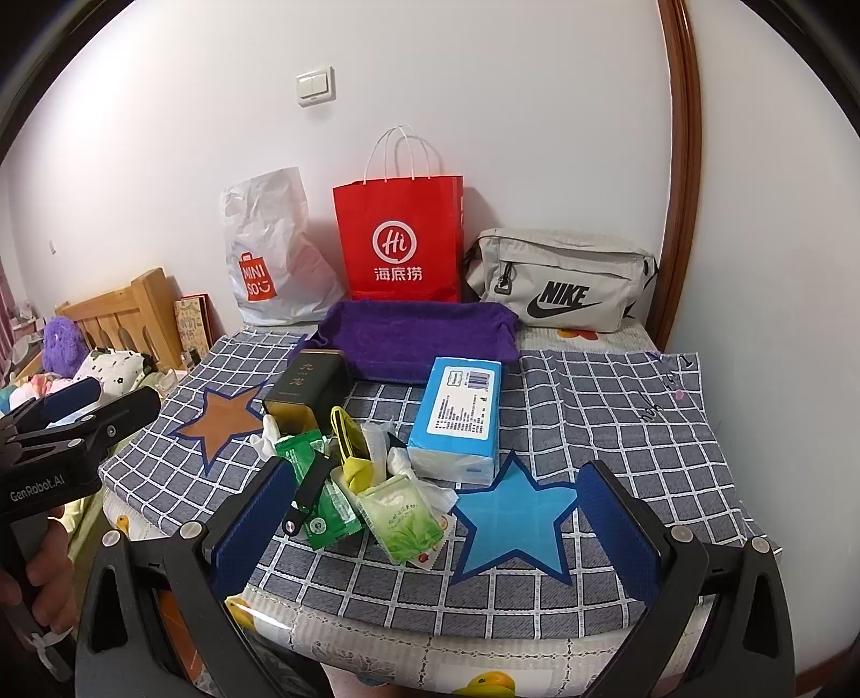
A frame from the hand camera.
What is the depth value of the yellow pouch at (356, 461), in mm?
296 millimeters

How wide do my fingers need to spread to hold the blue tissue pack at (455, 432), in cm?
8.9 centimeters

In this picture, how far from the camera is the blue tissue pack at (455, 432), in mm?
340 millimeters

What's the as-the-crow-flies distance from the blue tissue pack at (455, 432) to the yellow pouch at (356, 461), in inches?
4.2 inches

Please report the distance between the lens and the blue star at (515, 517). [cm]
30.9 centimeters

